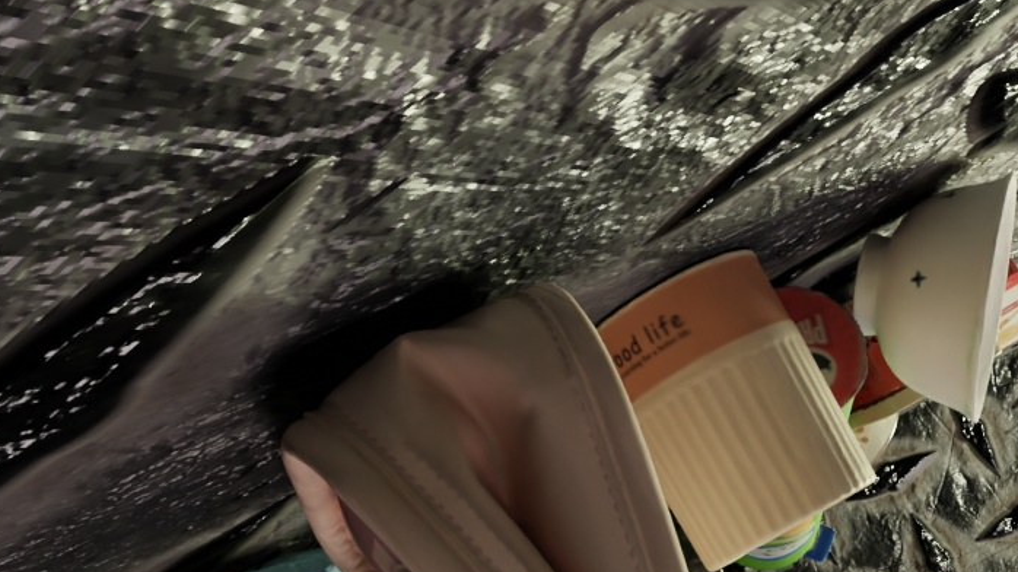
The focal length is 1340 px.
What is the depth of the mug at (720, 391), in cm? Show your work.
Endpoints: (661, 284), (793, 529)
Real span ≈ 11.6 cm
Apparent span = √((793 − 661)² + (529 − 284)²) = 278 px
Depth = focal length × real span ÷ apparent span = 1340 × 11.6 ÷ 278 = 55.9 cm
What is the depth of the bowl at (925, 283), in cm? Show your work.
Endpoints: (1009, 174), (970, 421)
Real span ≈ 11.9 cm
Apparent span = √((1009 − 970)² + (421 − 174)²) = 250 px
Depth = focal length × real span ÷ apparent span = 1340 × 11.9 ÷ 250 = 63.8 cm
